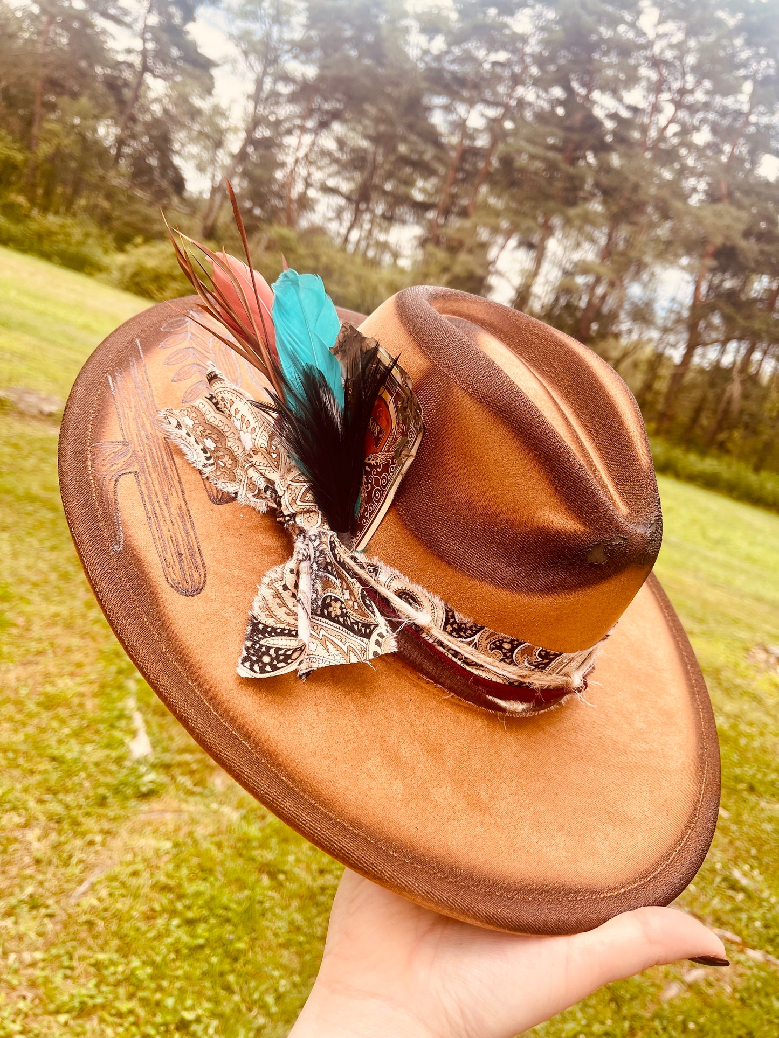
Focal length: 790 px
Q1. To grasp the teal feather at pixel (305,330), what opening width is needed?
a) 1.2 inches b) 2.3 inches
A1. a

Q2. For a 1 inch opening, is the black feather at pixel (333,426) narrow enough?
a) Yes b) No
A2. b

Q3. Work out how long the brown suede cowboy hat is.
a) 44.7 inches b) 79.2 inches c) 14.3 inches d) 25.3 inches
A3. c

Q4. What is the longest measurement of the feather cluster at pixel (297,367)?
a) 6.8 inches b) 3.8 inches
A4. a

